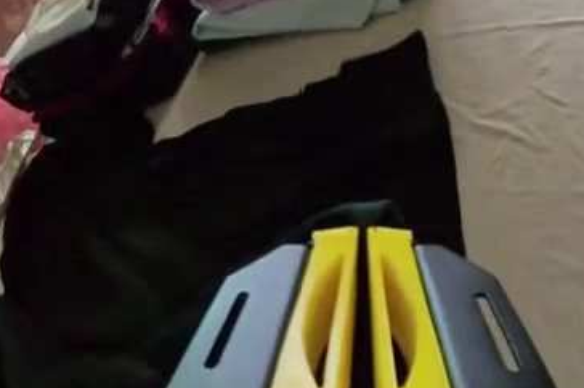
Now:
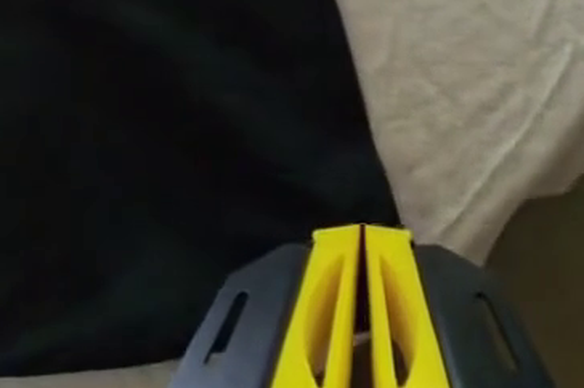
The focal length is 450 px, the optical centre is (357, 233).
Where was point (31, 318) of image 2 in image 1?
out of view
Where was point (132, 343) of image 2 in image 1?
out of view
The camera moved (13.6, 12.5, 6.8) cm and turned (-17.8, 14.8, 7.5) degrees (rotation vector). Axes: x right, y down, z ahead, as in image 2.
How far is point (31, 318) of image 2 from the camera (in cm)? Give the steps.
Same point in image 1: out of view, so can't triangulate
Estimated depth ≈ 28.3 cm
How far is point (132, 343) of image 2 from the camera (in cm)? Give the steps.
Same point in image 1: out of view, so can't triangulate
Estimated depth ≈ 27.0 cm
